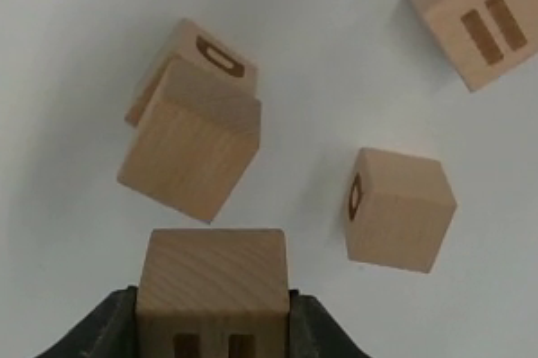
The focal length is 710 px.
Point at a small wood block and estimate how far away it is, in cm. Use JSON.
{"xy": [213, 304], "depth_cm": 13.3}
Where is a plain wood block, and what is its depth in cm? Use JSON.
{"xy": [193, 148], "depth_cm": 18.7}
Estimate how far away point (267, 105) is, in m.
0.243
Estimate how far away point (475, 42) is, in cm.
19.9
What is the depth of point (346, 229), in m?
0.253
